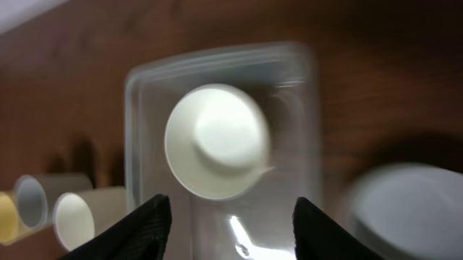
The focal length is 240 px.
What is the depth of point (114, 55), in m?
0.408
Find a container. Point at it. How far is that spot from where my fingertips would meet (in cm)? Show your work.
Where the fingertips would meet: at (228, 215), depth ≈ 9.5 cm
Container: at (239, 227), depth ≈ 31.4 cm
Ahead = object depth − fingertip depth = 31.4 − 9.5 = 21.9 cm
Right of the fingertips ≈ 1.3 cm
Down from the fingertips ≈ 9.8 cm
Distance = √(ahead² + right² + down²) = √(21.9² + 1.3² + 9.8²) = 24.0 cm
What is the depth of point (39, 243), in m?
0.494
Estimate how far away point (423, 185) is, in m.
0.236
